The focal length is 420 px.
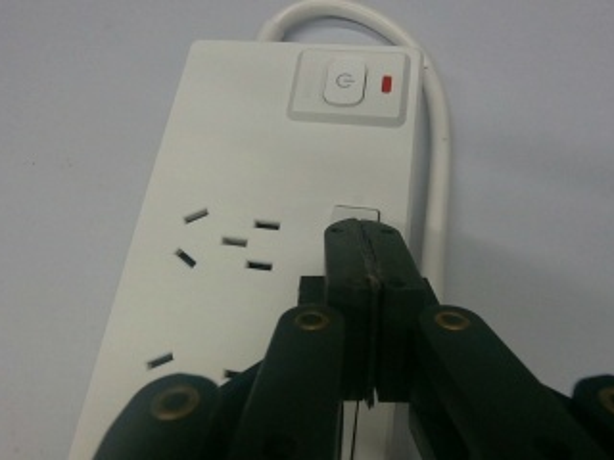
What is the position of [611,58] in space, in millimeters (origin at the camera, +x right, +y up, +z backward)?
(116, 66, -154)

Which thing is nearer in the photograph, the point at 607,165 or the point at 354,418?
the point at 354,418

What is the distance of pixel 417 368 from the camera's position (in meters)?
0.073

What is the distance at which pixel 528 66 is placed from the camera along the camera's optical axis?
6.22 inches

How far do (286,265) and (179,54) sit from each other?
12.1 cm

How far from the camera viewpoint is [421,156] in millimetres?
145

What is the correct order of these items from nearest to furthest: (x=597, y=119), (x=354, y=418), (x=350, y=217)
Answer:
(x=354, y=418) < (x=350, y=217) < (x=597, y=119)

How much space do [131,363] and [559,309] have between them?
13.0 centimetres

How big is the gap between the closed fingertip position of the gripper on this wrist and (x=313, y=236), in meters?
0.016

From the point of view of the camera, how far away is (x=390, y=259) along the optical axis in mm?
84

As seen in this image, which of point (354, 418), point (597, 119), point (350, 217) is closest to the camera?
point (354, 418)

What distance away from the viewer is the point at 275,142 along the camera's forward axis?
0.136 meters

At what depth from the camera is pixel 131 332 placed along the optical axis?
4.80 inches

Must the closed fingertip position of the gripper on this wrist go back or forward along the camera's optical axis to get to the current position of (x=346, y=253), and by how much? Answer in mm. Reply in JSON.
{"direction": "back", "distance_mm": 24}

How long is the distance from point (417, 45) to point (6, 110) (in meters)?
0.181

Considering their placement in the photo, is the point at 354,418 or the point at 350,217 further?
the point at 350,217

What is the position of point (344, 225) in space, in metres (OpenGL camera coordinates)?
(0.011, 0.001, -0.117)

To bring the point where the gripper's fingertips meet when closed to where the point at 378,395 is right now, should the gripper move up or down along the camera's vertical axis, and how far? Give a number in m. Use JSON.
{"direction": "down", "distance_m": 0.025}

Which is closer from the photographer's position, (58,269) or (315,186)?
(315,186)

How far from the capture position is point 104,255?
15.9 centimetres

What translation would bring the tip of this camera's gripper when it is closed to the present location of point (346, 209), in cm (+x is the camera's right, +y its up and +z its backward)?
(-0.1, 1.2, -1.2)

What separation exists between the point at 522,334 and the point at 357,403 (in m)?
0.072

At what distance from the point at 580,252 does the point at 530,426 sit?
4.19 inches

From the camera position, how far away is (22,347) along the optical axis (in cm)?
15.2

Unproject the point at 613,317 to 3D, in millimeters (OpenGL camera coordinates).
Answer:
(96, -27, -126)

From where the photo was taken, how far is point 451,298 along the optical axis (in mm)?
135

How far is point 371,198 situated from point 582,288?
7.5 centimetres
